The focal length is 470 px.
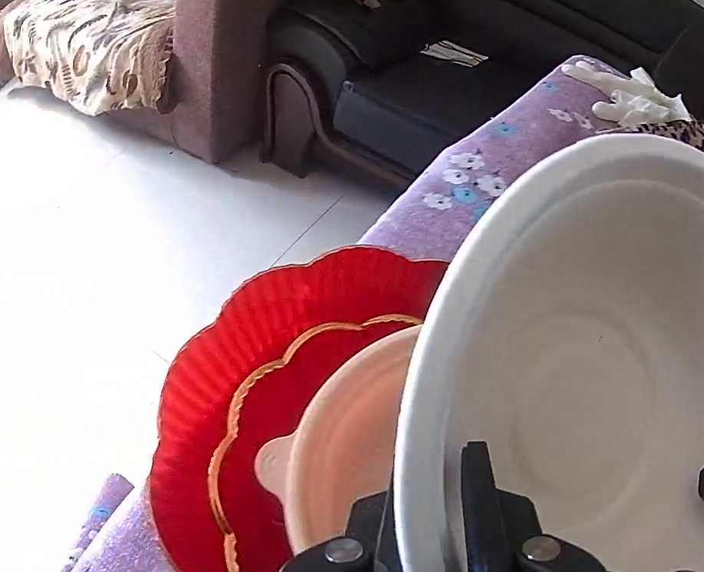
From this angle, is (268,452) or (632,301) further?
(268,452)

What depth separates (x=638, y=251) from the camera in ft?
0.400

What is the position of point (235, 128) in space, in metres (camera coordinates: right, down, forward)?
(-0.374, -0.485, 1.384)

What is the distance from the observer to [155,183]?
139.5 cm

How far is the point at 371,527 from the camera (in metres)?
0.082

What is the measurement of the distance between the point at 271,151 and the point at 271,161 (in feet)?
0.129

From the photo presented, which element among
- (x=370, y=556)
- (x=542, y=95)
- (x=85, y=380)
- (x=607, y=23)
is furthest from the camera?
(x=607, y=23)

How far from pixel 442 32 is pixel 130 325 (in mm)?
1252

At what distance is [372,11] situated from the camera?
3.666 feet

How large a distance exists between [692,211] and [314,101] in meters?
1.249

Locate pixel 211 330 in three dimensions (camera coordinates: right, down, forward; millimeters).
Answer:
(-57, 17, 186)

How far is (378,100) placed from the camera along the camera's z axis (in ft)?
3.656

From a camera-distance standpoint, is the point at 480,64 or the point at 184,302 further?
the point at 480,64

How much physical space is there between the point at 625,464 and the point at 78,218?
1527mm

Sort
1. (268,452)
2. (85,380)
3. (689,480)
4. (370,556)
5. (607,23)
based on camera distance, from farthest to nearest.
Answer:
(607,23)
(85,380)
(268,452)
(689,480)
(370,556)

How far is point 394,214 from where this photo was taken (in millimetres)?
327

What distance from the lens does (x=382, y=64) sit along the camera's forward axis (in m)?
1.167

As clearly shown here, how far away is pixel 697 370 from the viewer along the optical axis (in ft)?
0.431

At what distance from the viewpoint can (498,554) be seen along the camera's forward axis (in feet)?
0.230

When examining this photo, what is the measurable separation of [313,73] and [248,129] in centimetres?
32.9

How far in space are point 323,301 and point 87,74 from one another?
1655 mm

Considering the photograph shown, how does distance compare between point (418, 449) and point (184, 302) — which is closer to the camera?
point (418, 449)

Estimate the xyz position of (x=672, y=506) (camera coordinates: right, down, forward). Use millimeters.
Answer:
(109, 76, 122)
